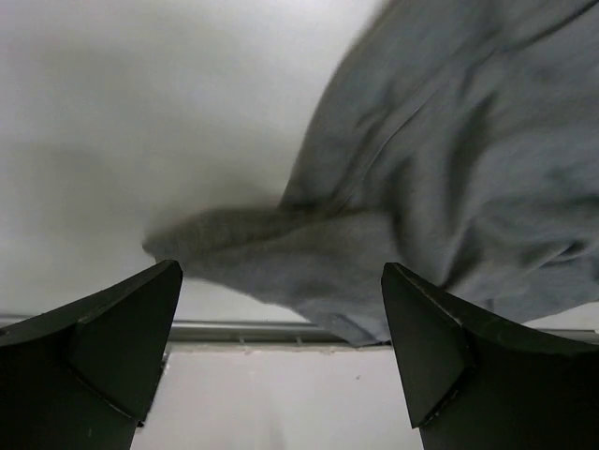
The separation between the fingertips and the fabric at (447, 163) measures ten centimetres.
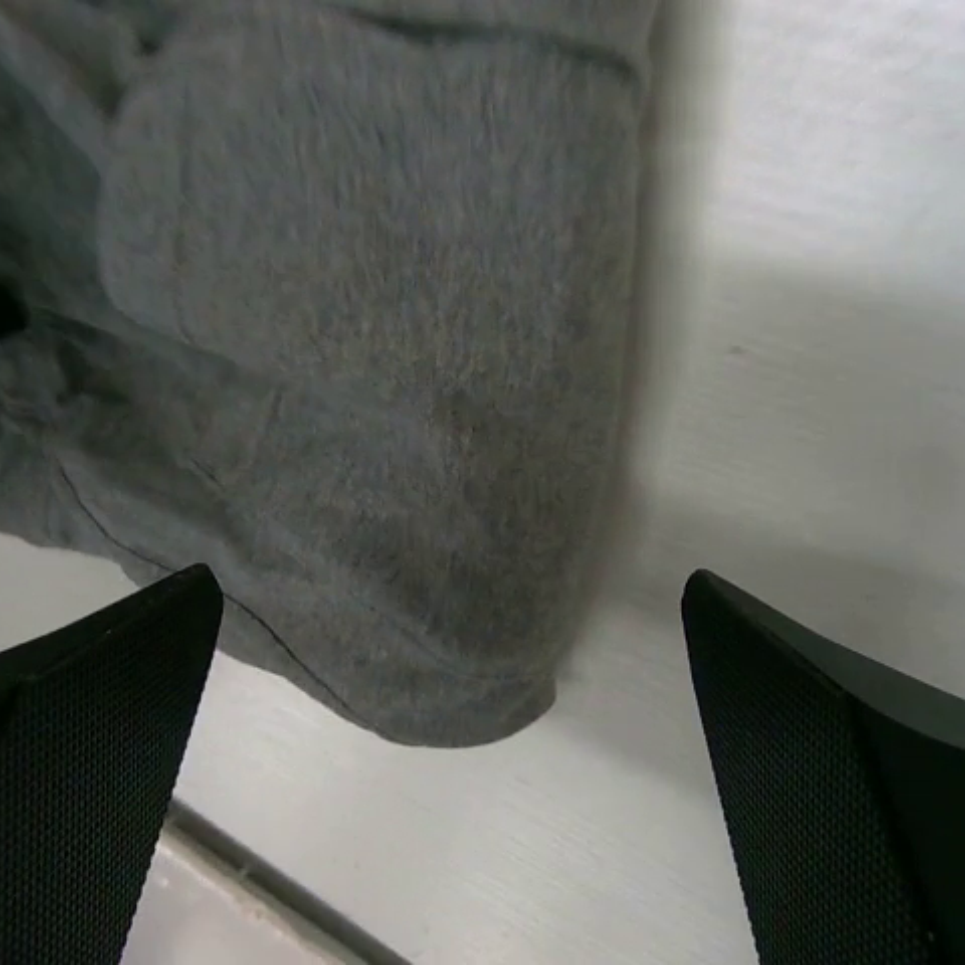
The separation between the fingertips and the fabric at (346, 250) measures eight centimetres.
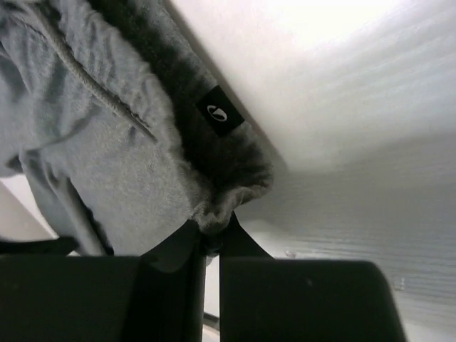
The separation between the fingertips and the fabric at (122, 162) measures seven centimetres.
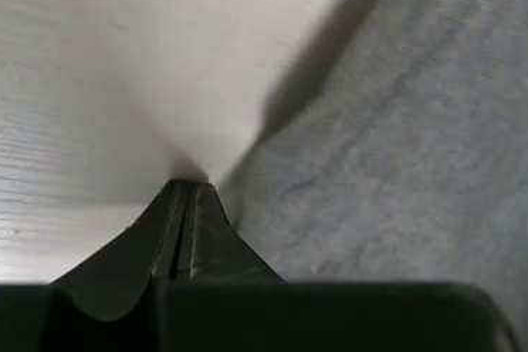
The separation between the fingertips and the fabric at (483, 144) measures eight centimetres.
